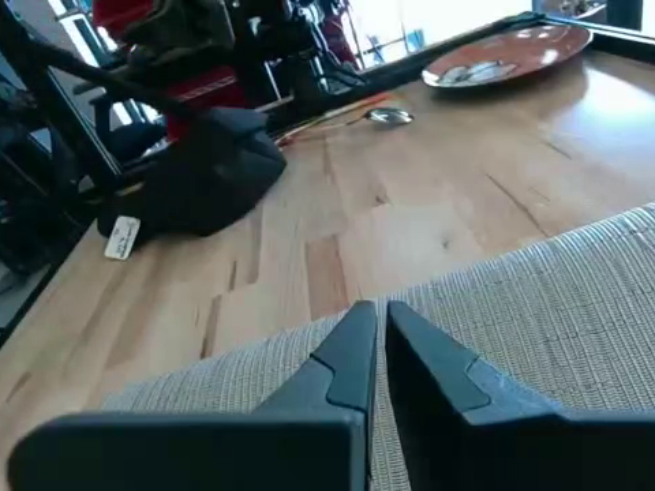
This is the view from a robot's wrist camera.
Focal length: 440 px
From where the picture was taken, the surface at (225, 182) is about 19.3 in away.
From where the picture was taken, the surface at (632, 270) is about 8.5 in away.
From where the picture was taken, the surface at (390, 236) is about 14.3 in away.
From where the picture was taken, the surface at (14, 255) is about 106.8 in away.
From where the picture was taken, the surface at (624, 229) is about 9.1 in away.
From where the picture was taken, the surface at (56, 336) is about 16.8 in away.
